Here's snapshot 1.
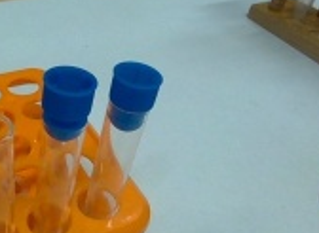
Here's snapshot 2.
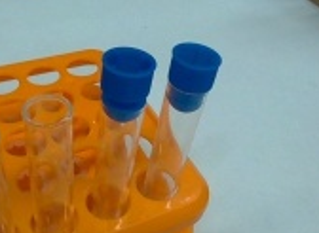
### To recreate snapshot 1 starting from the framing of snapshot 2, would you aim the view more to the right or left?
Right.

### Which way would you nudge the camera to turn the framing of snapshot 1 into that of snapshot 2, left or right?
Left.

